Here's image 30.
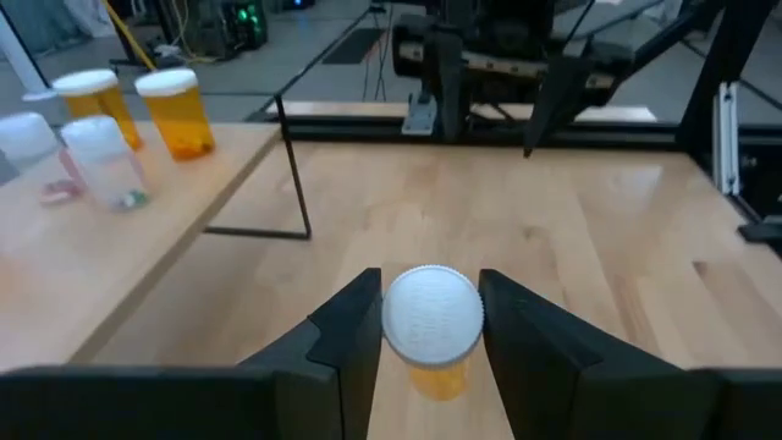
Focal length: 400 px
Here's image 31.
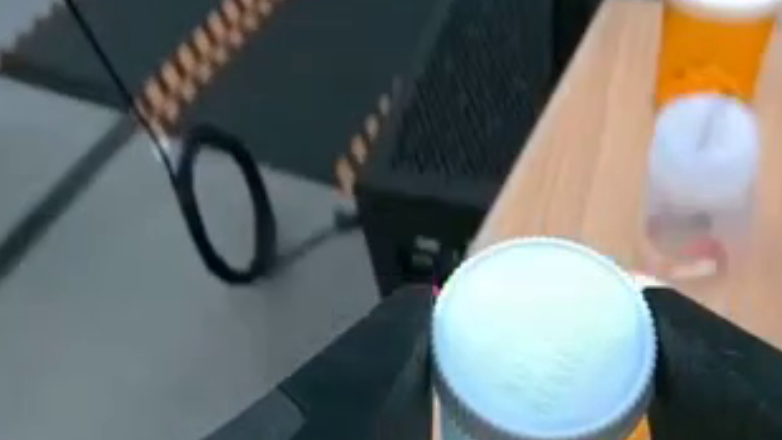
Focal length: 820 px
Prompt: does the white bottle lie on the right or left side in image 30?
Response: Left

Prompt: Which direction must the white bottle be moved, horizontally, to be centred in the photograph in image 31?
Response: Left

